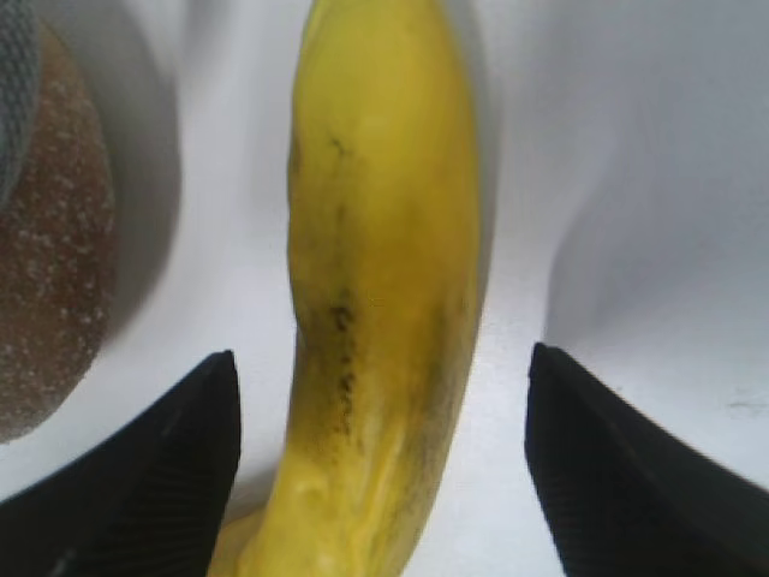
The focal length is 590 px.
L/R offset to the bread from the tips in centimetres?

Left 6.6 cm.

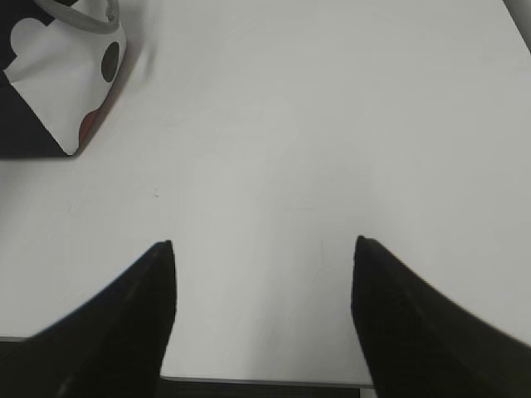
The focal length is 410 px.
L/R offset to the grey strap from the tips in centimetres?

Left 18.0 cm.

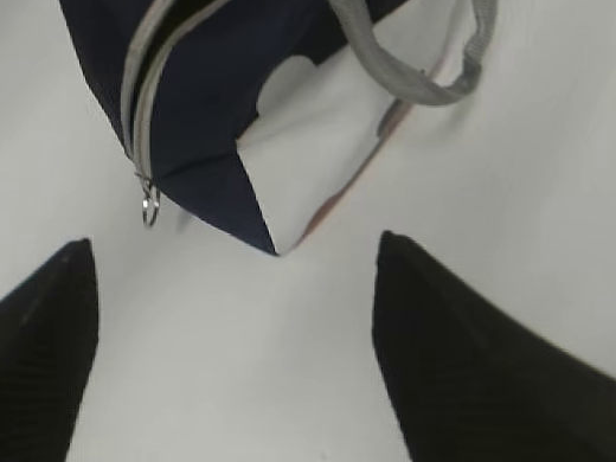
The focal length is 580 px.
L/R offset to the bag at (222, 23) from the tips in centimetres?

Left 0.2 cm.

